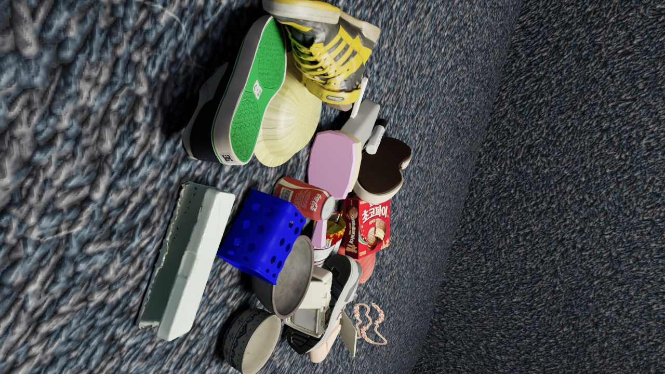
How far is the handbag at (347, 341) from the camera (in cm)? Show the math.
Edge pixels: (308, 354), (379, 327)
Physical size parallel to the image plane ≈ 17.9 cm
Apparent size = √((379 − 308)² + (354 − 327)²) = 76 px
Focal length ≈ 480 px
Distance from the camera = focal length × physical size / apparent size = 480 × 17.9 / 76 = 113.1 cm
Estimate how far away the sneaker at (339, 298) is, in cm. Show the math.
Edge pixels: (352, 258), (295, 350)
Physical size parallel to the image plane ≈ 23.6 cm
Apparent size = √((352 − 295)² + (350 − 258)²) = 108 px
Distance from the camera = focal length × physical size / apparent size = 480 × 23.6 / 108 = 104.9 cm
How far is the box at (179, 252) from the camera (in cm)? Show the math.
Edge pixels: (211, 186), (160, 338)
Physical size parallel to the image plane ≈ 20.8 cm
Apparent size = √((211 − 160)² + (338 − 186)²) = 160 px
Distance from the camera = focal length × physical size / apparent size = 480 × 20.8 / 160 = 62.4 cm
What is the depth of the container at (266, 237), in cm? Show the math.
Edge pixels: (279, 198), (244, 272)
Physical size parallel to the image plane ≈ 12.6 cm
Apparent size = √((279 − 244)² + (272 − 198)²) = 82 px
Distance from the camera = focal length × physical size / apparent size = 480 × 12.6 / 82 = 73.8 cm
